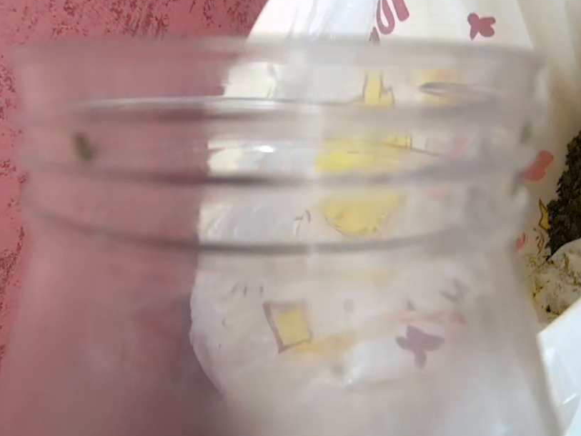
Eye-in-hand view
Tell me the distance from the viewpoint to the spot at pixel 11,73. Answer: 38 cm
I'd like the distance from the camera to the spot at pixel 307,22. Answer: 25 cm
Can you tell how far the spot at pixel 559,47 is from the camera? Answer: 30 cm
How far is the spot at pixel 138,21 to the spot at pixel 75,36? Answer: 6 cm
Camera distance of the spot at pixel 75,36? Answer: 40 cm
